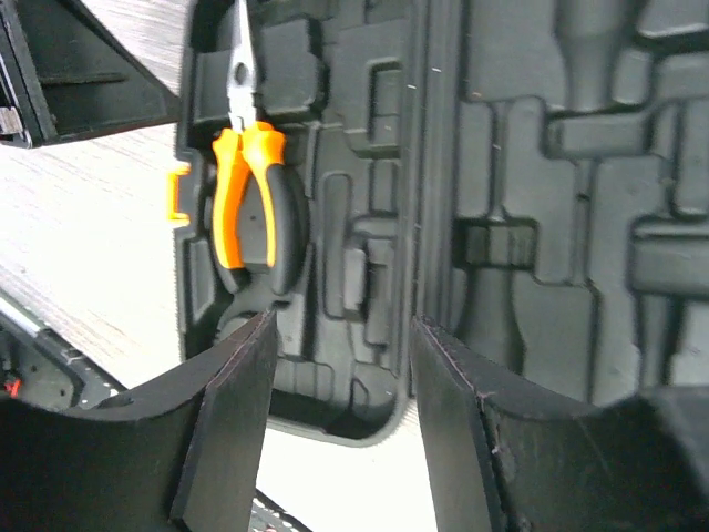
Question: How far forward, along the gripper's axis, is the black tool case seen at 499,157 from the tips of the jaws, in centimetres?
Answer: 7.9 centimeters

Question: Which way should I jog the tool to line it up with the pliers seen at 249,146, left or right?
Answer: Left

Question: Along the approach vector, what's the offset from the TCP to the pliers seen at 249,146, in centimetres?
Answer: 12.3 centimeters

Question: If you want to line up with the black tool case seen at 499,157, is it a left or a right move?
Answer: Right

